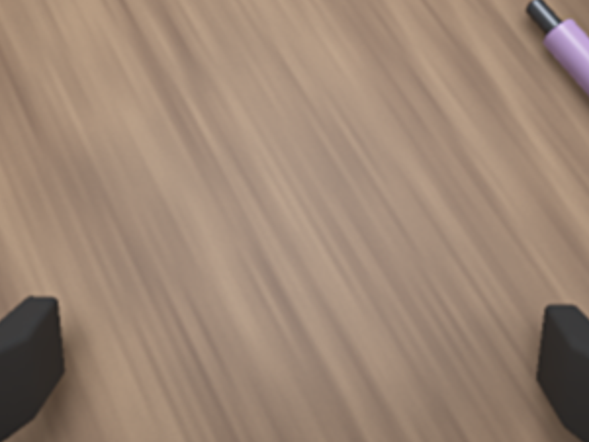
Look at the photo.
In camera coordinates, the plug at column 586, row 63 has a depth of 16.4 centimeters.
The nearer to the camera, of the surface at column 104, row 8 and the surface at column 462, row 341, is the surface at column 462, row 341.
From where the picture was taken, the surface at column 126, row 263 is about 16.5 centimeters away.
The depth of the surface at column 499, row 137 is 16.9 centimeters.
